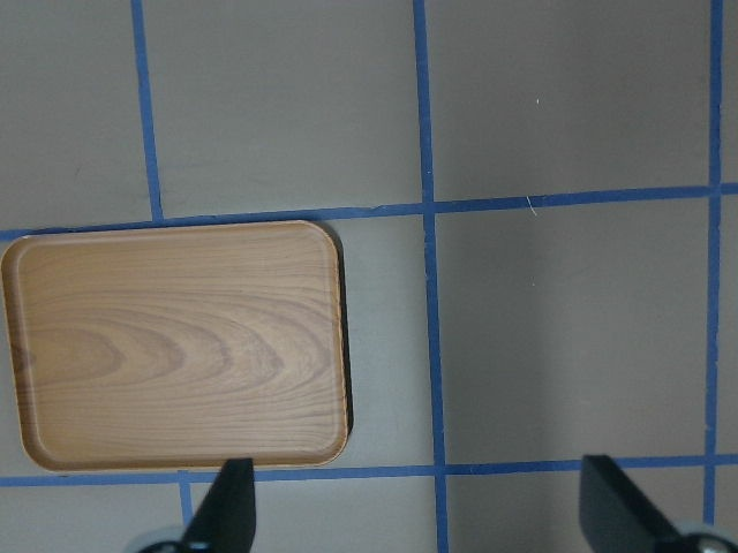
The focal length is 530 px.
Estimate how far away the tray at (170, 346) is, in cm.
50.3
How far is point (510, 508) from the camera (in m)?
0.498
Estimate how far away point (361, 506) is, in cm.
50.6
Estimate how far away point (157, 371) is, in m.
0.500
